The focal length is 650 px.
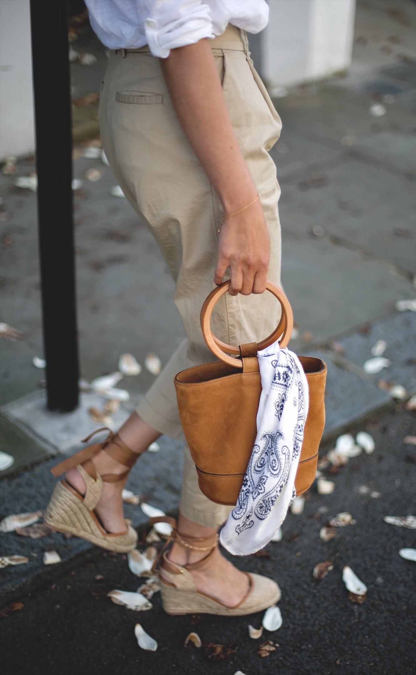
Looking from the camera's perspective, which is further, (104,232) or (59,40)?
(104,232)

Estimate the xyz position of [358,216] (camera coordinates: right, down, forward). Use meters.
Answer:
(1.01, -0.81, 4.36)

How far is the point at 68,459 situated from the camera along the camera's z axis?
6.24ft

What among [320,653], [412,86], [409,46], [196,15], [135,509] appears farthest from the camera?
[409,46]

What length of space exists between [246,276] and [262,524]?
0.56 meters

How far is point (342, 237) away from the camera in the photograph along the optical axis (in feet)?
13.5

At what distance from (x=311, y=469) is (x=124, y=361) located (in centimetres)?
152

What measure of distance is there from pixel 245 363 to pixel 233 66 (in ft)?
2.11

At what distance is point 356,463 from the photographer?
2555 millimetres

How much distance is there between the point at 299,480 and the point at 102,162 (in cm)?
388

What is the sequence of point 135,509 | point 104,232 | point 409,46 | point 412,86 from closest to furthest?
1. point 135,509
2. point 104,232
3. point 412,86
4. point 409,46

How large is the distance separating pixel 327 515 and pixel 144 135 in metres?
1.53

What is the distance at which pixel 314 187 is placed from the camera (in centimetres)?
470

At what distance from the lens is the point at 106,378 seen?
9.15 feet

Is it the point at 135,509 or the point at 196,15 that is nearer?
the point at 196,15

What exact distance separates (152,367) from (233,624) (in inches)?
48.9

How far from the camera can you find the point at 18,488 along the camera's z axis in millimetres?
2248

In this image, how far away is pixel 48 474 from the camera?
7.54 ft

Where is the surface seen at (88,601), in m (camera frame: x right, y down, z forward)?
(-0.36, 0.80, 1.96)

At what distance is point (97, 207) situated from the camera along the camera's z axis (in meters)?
4.28

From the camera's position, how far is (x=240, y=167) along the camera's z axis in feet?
4.40

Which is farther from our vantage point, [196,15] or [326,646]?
[326,646]

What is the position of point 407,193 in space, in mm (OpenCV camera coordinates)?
(1445, -1043, 4672)
